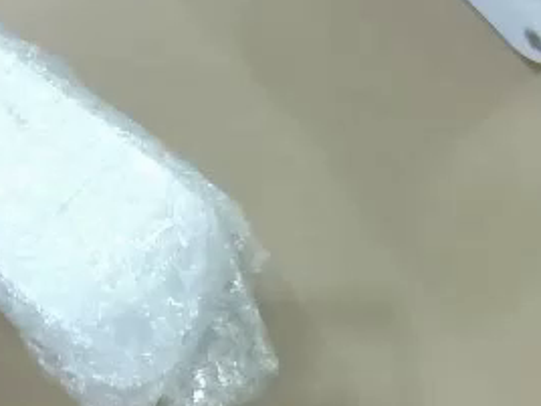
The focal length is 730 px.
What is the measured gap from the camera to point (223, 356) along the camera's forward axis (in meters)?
0.243

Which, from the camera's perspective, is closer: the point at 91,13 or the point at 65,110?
the point at 65,110

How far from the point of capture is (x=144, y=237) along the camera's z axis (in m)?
0.173

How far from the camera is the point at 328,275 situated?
9.78 inches

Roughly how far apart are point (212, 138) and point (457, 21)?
0.337ft

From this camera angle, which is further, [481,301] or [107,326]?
[481,301]

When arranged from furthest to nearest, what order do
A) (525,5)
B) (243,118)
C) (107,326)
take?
1. (243,118)
2. (525,5)
3. (107,326)

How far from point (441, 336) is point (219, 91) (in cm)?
11.6

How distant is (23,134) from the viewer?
18.1cm

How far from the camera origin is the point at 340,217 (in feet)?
0.829

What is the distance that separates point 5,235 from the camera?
173mm

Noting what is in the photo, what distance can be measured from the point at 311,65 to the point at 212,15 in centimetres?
4.2

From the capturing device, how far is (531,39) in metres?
0.246

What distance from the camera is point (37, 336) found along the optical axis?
0.173 meters

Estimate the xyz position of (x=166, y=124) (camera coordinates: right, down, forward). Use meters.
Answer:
(-0.037, -0.029, 0.261)

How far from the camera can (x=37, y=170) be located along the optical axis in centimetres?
17.8

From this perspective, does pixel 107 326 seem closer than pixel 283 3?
Yes

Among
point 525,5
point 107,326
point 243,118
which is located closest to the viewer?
point 107,326

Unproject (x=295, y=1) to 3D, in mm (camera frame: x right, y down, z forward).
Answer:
(11, -76, 271)

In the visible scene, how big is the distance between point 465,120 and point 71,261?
15.4cm

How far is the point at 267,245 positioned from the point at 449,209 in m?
0.065

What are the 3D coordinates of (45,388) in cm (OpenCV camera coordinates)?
(-7.8, 6.4, 24.1)

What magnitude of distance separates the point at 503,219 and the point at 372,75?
69 millimetres
